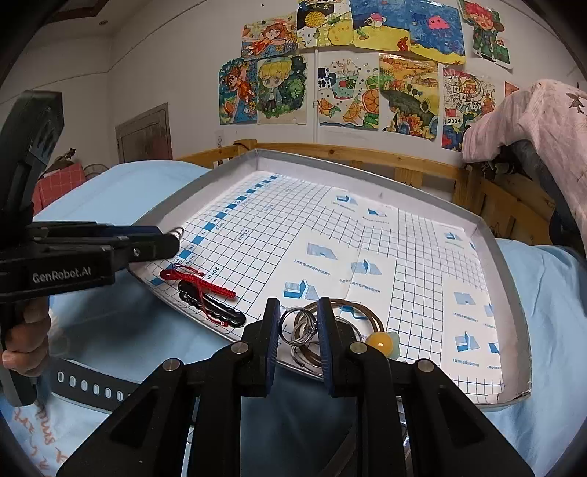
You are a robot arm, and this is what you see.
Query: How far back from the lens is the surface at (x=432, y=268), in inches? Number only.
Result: 7.6
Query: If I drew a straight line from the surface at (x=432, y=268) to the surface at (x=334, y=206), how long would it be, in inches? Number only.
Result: 5.1
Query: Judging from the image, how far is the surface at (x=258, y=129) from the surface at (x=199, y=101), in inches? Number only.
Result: 18.0
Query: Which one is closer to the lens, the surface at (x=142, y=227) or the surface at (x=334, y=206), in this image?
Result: surface at (x=142, y=227)
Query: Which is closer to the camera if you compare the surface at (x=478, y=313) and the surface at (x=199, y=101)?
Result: surface at (x=478, y=313)
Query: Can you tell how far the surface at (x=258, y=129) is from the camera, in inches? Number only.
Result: 39.4
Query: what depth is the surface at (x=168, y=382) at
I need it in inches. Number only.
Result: 2.2
